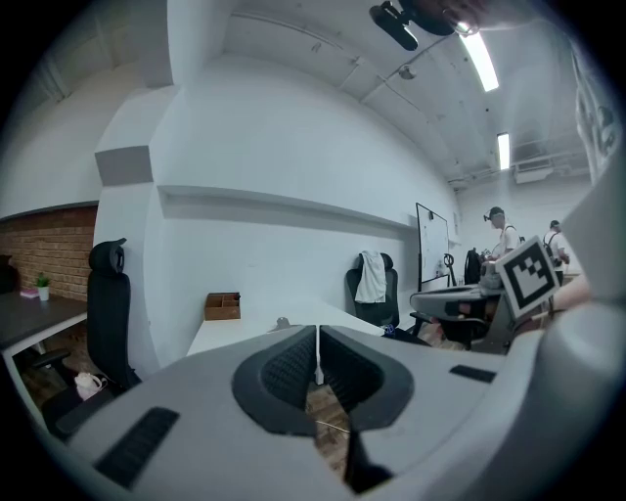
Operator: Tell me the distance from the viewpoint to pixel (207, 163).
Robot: 68.2 centimeters.
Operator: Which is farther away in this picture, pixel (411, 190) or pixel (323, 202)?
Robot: Pixel (411, 190).
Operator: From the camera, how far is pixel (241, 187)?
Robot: 77.4 centimeters.
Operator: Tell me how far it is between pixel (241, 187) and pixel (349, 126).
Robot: 130.3 centimeters.
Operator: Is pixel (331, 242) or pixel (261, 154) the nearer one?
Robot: Pixel (261, 154).
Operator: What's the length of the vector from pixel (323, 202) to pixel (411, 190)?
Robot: 149.9 centimeters.
